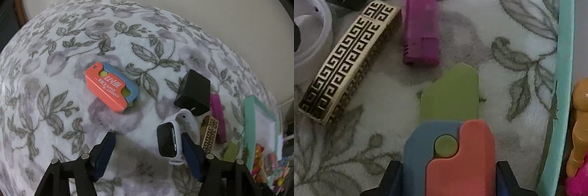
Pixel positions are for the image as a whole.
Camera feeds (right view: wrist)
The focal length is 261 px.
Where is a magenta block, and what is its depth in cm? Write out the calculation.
Position in the image: (422, 12)
Endpoints: (404, 15), (438, 15)
Size in pixels = 438 − 404 = 34 px
Actual size ≈ 2.0 cm
Distance from the camera = focal length × actual size ÷ size in pixels = 261 × 2.0 ÷ 34 = 15.4 cm
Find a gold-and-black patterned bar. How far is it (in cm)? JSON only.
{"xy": [349, 64], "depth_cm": 12.8}
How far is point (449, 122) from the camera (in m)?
0.112
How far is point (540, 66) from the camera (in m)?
0.149
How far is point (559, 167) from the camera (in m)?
0.095
